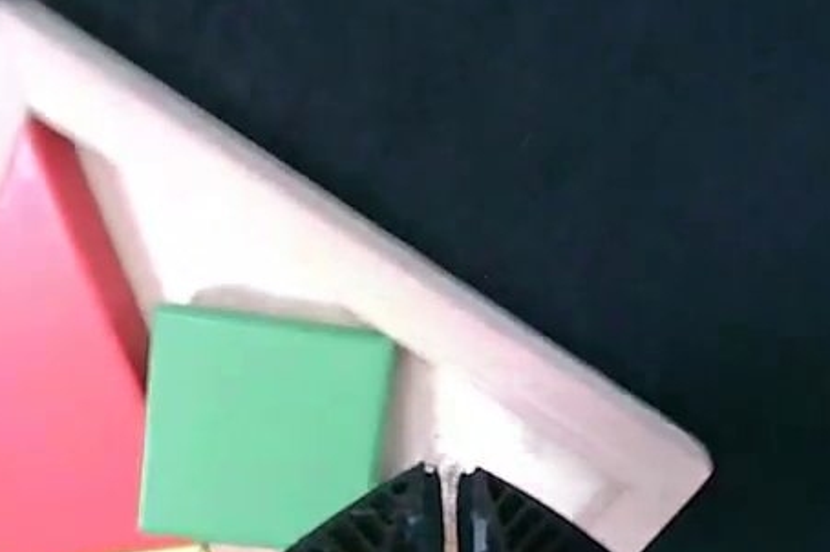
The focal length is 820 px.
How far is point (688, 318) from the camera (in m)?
0.133
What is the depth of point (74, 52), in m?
0.115
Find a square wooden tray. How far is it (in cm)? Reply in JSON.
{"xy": [532, 386], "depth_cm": 13.2}
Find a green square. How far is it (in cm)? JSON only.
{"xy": [262, 424], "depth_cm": 13.2}
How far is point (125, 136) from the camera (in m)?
0.120
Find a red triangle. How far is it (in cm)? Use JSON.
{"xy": [21, 397], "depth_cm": 13.5}
